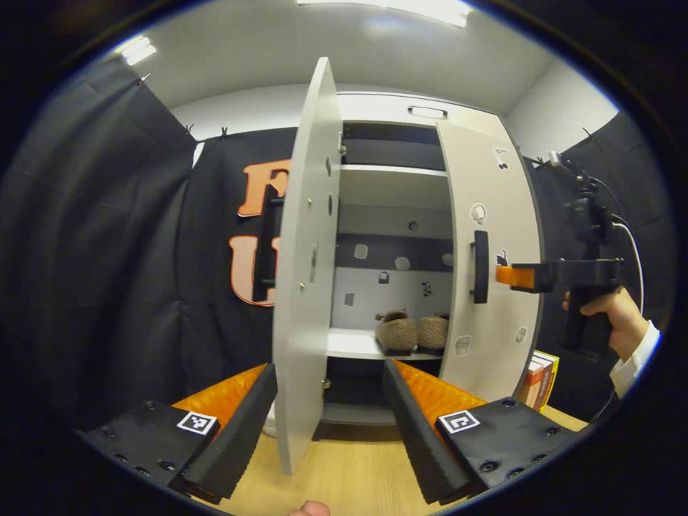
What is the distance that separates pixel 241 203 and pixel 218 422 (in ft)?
3.496

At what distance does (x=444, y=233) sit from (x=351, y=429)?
0.787 m

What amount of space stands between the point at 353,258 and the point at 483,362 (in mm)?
541

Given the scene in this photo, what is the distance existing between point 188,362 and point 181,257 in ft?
1.914

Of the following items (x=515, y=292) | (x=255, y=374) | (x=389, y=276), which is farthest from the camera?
(x=389, y=276)

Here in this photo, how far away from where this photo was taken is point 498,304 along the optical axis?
38.8 cm

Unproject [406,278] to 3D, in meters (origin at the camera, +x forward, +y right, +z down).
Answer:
(0.760, 0.215, 0.078)

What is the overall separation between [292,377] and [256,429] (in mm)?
137

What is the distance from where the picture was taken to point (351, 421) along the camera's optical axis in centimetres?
45.9

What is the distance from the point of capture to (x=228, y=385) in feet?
0.327

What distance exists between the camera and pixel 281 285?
202 mm

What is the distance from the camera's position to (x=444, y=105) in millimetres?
460

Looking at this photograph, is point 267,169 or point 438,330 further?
point 267,169

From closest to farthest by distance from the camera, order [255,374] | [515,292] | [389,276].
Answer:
1. [255,374]
2. [515,292]
3. [389,276]

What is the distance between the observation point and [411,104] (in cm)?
47.2

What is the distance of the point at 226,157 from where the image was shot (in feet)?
3.365

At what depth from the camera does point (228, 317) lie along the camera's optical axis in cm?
91.8

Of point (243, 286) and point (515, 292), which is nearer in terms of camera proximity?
point (515, 292)

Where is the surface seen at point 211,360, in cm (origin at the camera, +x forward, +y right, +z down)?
(89.2, -64.5, 57.5)

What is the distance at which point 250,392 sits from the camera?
0.098 m

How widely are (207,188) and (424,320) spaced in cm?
113.4

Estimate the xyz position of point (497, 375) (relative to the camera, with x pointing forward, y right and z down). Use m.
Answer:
(0.372, 0.357, 0.300)
